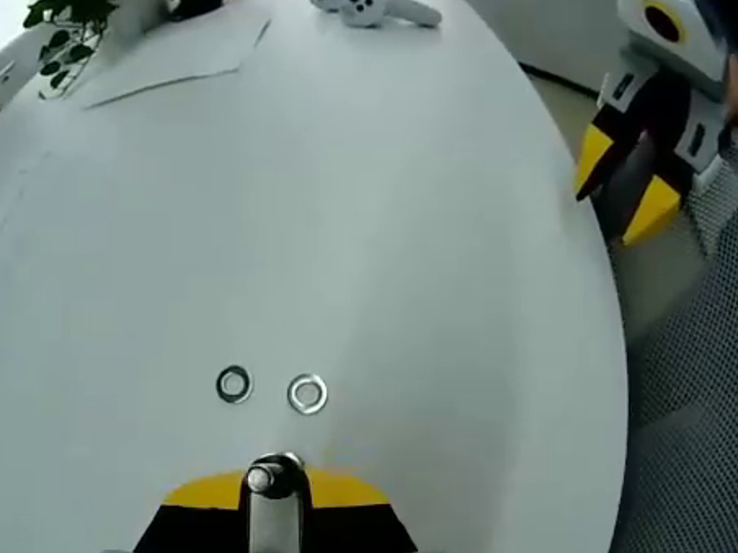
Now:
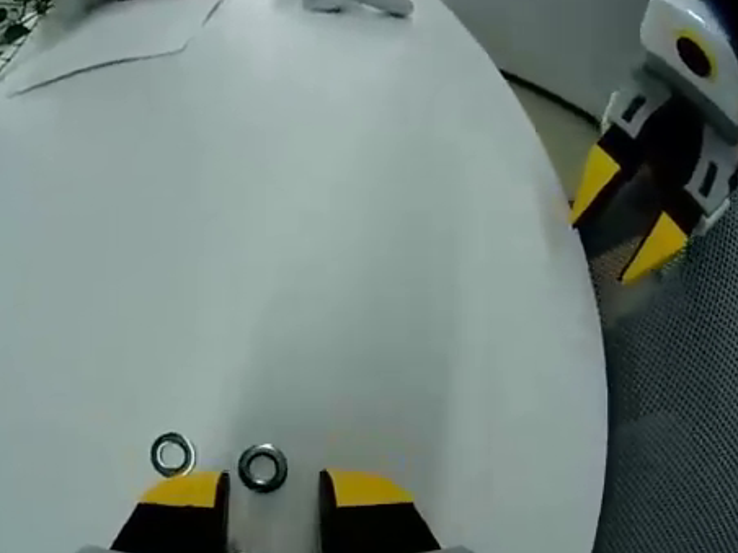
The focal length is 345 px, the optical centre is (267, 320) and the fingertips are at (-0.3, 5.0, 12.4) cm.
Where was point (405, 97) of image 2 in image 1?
[435, 100]
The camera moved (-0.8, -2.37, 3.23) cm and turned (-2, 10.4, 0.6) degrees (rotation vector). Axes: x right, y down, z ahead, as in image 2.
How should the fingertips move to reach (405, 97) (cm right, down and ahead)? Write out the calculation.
In image 1: (435, 100)
Lens distortion: too large to triangulate
Estimated depth: about 20.4 cm
Right of the camera: about 10.4 cm
Down from the camera: about -16.8 cm
From the fingertips = (right, down, depth) - fingertips = (10.4, -16.8, 20.4) - (-0.3, 5.0, 12.4) = (10.7, -21.8, 8.0) cm
Would closing now pinch that exact spot? no
